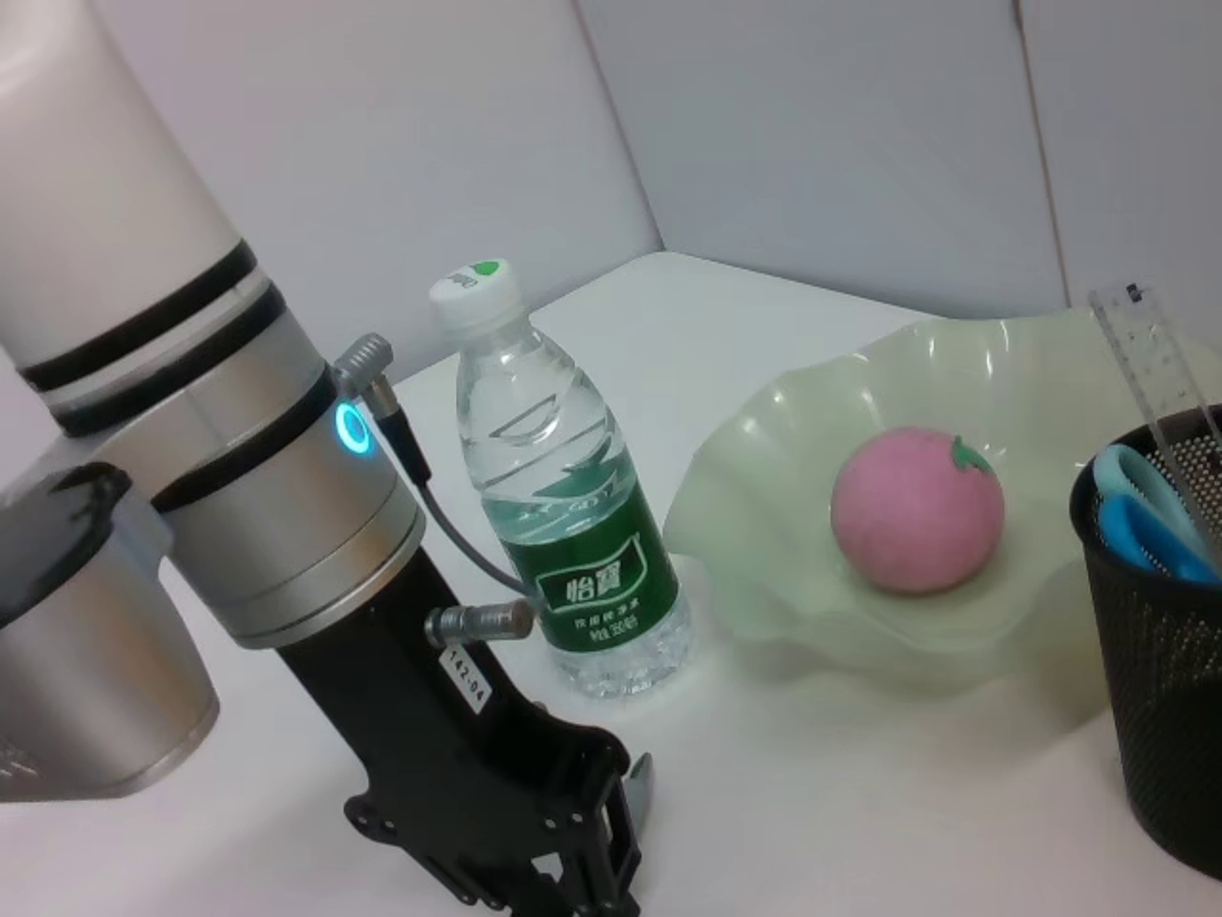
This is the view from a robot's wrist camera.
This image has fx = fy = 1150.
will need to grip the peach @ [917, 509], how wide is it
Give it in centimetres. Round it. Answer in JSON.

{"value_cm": 6}

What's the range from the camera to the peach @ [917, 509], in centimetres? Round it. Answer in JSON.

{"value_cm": 42}

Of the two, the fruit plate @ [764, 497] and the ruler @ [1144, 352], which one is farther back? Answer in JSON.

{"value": "fruit plate"}

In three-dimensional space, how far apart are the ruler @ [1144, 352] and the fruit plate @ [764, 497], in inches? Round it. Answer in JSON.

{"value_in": 8}

